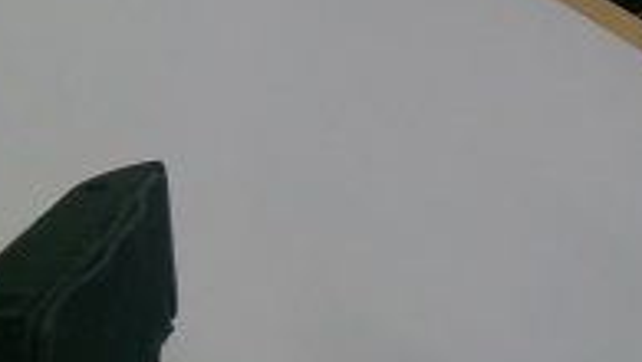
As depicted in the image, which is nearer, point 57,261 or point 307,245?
point 57,261

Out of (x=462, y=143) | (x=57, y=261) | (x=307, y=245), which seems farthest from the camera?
(x=462, y=143)

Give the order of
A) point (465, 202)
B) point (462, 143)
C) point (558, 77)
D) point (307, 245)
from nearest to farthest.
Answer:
point (307, 245), point (465, 202), point (462, 143), point (558, 77)

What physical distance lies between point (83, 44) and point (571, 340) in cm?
22.0

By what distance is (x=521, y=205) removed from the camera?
28.6 centimetres

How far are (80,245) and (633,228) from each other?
0.266 m

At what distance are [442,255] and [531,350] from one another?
45 millimetres

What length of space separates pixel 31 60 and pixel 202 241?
10.8cm

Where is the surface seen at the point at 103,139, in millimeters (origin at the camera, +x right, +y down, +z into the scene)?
(-76, -15, 260)

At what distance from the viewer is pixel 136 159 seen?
257 millimetres

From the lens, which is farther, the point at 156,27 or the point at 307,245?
the point at 156,27

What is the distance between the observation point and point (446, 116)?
320mm

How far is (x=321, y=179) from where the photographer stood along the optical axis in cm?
27.1

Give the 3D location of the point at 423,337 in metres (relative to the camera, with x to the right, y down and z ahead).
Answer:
(0.033, 0.050, 0.228)

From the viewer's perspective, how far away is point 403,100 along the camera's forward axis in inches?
12.65

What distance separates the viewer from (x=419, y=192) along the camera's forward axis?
27.8cm

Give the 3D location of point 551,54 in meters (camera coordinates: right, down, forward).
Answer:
(0.130, -0.071, 0.390)

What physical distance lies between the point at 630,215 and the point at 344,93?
135 millimetres

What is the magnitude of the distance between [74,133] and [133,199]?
18.5 centimetres

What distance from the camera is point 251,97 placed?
0.297 metres

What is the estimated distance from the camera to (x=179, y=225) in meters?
0.239

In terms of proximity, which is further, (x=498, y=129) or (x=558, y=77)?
(x=558, y=77)

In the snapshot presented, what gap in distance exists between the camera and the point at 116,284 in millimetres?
80
